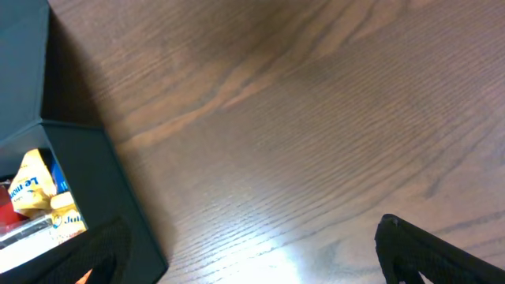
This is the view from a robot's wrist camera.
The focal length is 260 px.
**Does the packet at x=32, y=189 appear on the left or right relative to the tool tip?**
left

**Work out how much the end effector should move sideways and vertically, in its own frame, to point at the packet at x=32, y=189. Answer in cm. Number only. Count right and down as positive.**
(-22.0, 8.0)

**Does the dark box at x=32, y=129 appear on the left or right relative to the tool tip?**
left

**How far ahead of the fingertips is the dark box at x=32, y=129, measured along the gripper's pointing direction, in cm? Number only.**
13.4

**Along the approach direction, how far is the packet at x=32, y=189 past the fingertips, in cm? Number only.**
13.9

